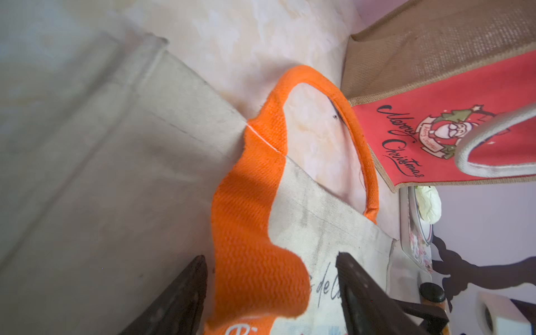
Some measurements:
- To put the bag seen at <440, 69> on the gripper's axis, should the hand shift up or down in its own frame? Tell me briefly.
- You'd move up.
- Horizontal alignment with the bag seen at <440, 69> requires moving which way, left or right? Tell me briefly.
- right
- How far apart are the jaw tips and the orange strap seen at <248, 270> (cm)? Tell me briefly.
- roughly 2.8 cm
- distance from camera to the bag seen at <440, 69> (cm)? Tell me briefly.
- That's 19.3 cm.
